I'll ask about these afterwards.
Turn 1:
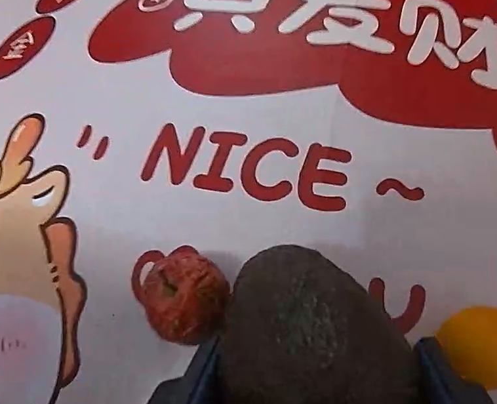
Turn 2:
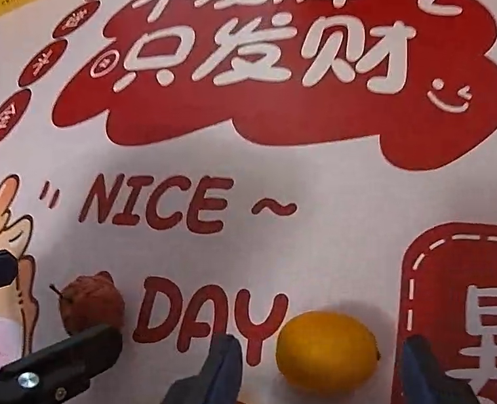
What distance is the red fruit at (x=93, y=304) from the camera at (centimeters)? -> Looks like 16.1 cm.
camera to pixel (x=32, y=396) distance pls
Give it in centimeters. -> Somewhere near 9.4 cm.
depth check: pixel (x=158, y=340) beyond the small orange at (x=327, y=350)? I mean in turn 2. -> Yep
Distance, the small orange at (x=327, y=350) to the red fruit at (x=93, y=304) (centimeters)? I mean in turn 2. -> Looks like 10.1 cm.
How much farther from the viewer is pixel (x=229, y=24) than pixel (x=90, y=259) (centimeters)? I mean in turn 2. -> Just about 7.8 cm.
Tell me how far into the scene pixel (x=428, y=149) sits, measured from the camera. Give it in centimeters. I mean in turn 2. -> It's 18.4 cm away.
